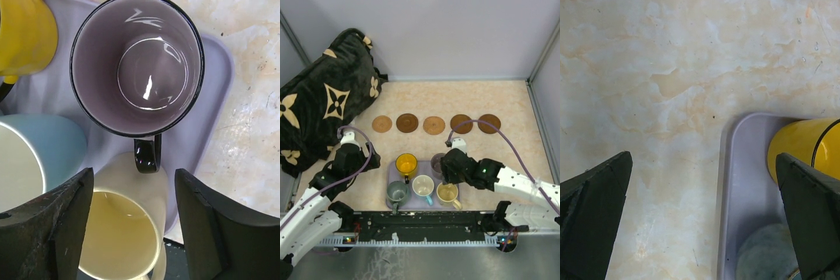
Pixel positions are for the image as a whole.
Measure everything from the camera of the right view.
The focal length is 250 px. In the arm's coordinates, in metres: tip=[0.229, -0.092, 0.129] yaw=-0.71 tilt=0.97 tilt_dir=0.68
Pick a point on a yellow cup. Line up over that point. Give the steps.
Yellow cup: pixel (839, 156)
Where the gripper would land: (677, 153)
Error right in the image: about 0.173 m
Error up in the image: about -0.004 m
Image right, in the arm's axes = (cos(yaw), sin(yaw)) = (cos(-0.71), sin(-0.71)) = (0.758, -0.652)
Image up, in the arm's axes = (-sin(yaw), cos(yaw)) = (0.652, 0.758)
Move = error right * image right + error up * image up = 0.173 * (0.758, -0.652) + (-0.004) * (0.652, 0.758) = (0.129, -0.116) m
Goal = tip + move = (0.229, -0.092) + (0.129, -0.116) = (0.358, -0.208) m
Length of the move = sqrt(0.129^2 + (-0.116)^2) = 0.173 m
Lined up before moving (within 0.02 m)? 0.173 >= 0.02, so no
